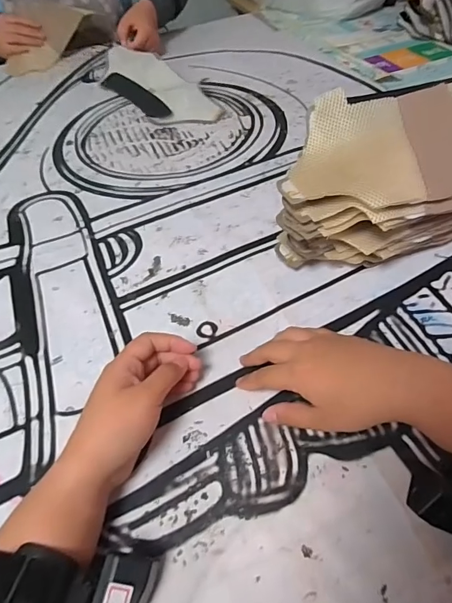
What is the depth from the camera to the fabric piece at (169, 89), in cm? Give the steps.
Edge pixels: (109, 49), (215, 121)
True span across the view ≈ 24.8 cm
Span in the image = √((215 − 109)² + (121 − 49)²) = 128 px
Focal length ≈ 410 px
Distance from the camera = focal length × true span / span in the image = 410 × 24.8 / 128 = 79.4 cm
